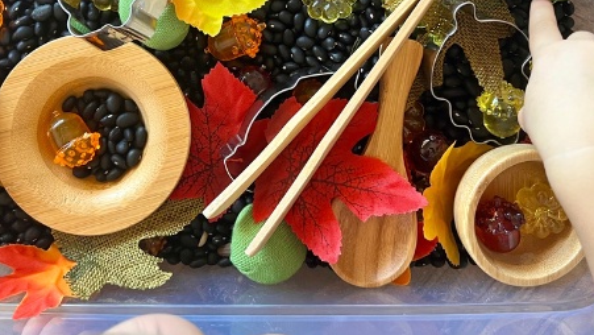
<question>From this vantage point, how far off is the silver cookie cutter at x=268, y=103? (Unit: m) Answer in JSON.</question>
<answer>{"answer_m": 0.481}</answer>
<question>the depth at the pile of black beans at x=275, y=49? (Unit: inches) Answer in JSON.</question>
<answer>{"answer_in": 19.5}</answer>
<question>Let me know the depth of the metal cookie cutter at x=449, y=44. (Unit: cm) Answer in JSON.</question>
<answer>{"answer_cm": 48.7}</answer>
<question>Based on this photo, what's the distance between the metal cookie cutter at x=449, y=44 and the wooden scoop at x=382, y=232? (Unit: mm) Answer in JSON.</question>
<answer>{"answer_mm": 90}</answer>
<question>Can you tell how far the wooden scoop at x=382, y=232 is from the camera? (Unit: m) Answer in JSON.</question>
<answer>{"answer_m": 0.479}</answer>
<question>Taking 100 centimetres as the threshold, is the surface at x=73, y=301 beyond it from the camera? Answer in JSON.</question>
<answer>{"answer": false}</answer>
